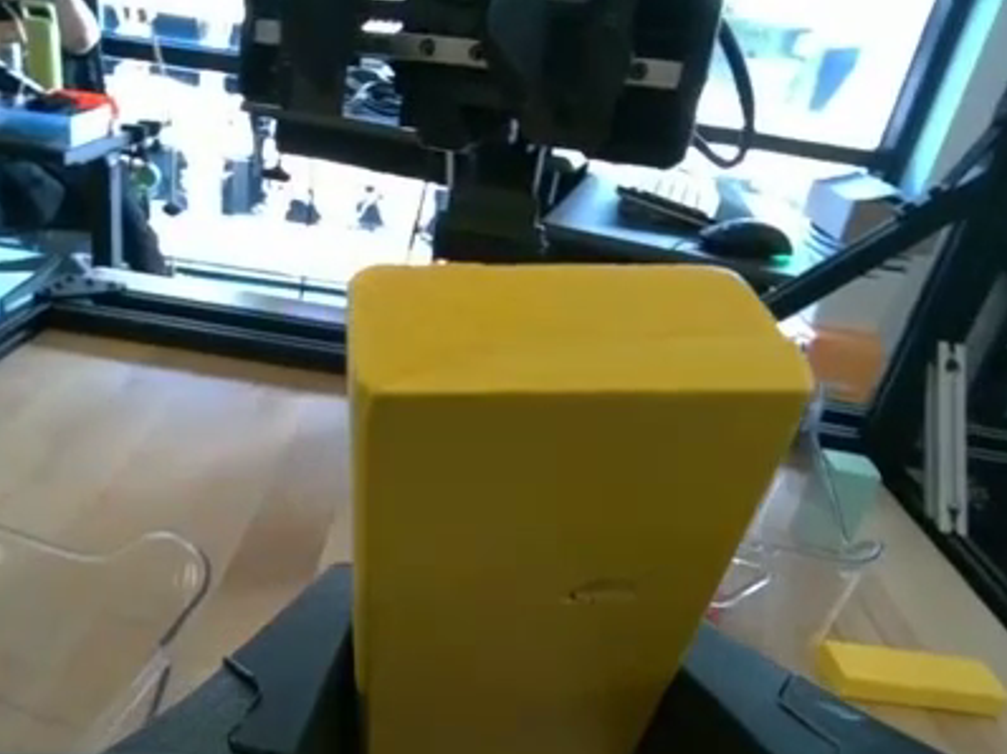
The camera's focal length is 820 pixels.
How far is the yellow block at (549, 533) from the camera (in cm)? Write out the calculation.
True size ≈ 3.4 cm
Opposite edges: (356, 538), (745, 529)
Size in the image = √((745 − 356)² + (538 − 529)²) = 389 px
Depth = focal length × true size / size in the image = 820 × 3.4 / 389 = 7.2 cm
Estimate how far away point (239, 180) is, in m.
3.173
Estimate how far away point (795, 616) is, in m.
0.497
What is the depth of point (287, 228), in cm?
323.0
